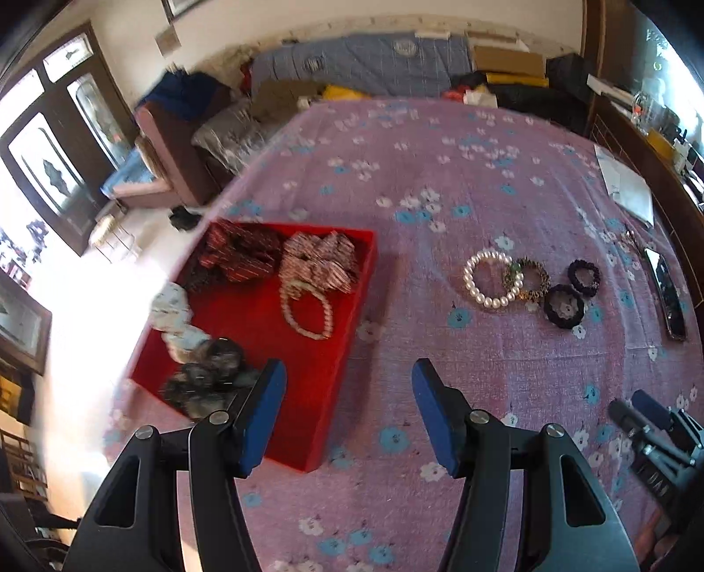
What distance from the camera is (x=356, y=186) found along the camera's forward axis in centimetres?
37.3

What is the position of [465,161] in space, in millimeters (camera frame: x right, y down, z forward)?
(189, -217, 378)

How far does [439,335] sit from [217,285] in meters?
0.261

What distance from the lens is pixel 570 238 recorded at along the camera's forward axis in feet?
0.908

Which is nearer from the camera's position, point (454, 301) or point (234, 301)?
point (454, 301)

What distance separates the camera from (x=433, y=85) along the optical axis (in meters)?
1.102

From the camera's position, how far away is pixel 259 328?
27.1 centimetres

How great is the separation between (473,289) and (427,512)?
219 millimetres

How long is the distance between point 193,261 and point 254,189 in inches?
6.98

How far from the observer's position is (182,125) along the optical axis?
1.196m

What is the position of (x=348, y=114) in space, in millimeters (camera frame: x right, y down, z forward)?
(-4, -413, 523)

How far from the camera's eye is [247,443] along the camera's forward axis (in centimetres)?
6.7

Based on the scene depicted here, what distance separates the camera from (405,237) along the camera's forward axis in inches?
12.22

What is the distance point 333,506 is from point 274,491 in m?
0.054

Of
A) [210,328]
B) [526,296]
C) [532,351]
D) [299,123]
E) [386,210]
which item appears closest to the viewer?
[532,351]

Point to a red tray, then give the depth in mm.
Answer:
(246, 317), 279 mm

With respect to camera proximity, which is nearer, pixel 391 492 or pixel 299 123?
pixel 391 492

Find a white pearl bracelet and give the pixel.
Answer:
[489,280]

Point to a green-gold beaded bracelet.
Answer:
(530,280)

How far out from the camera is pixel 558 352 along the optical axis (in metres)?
0.213
